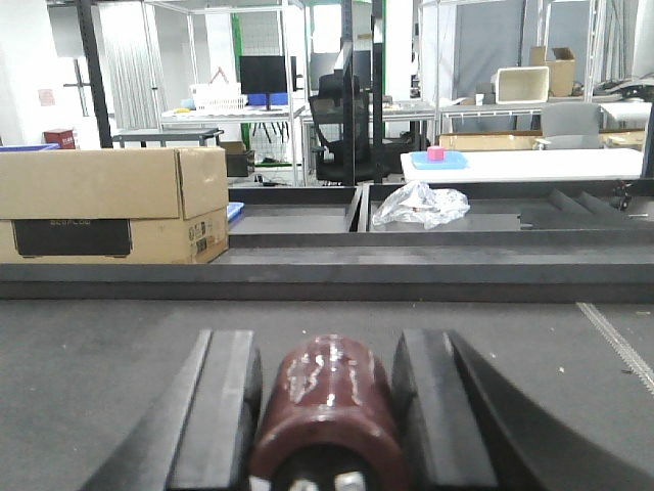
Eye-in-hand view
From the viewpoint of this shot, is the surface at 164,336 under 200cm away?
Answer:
Yes
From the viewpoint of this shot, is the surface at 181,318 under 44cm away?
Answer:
No
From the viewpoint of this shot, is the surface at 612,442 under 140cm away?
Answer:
Yes
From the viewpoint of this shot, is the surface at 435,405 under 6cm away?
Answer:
No
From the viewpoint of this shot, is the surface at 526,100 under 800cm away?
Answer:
Yes
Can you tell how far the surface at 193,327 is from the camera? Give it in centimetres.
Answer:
Somewhere near 87.6cm.
